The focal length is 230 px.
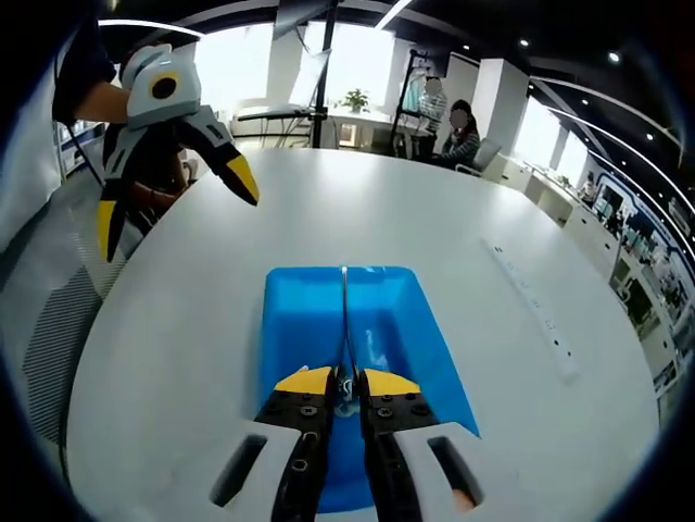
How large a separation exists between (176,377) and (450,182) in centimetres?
72.8

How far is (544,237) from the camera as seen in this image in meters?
0.464

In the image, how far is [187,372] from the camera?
14.0 cm

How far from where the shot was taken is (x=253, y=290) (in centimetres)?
21.8

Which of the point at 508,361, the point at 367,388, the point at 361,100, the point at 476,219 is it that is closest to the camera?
the point at 367,388

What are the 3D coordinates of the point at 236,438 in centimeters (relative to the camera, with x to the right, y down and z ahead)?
(-3.2, 4.9, 4.5)

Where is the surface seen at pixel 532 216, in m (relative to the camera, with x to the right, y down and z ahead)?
(0.606, -0.163, 0.569)

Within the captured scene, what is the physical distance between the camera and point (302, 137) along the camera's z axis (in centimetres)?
328.9

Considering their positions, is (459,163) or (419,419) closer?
(419,419)

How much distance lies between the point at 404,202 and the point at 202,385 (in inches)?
16.56

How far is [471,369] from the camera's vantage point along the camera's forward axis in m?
0.181

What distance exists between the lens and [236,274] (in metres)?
0.229

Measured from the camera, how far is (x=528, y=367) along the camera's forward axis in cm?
18.1

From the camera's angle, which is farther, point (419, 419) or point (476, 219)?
point (476, 219)

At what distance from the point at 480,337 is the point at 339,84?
4.013 meters

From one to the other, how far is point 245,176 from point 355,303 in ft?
0.493

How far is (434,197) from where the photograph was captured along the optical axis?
18.73 inches
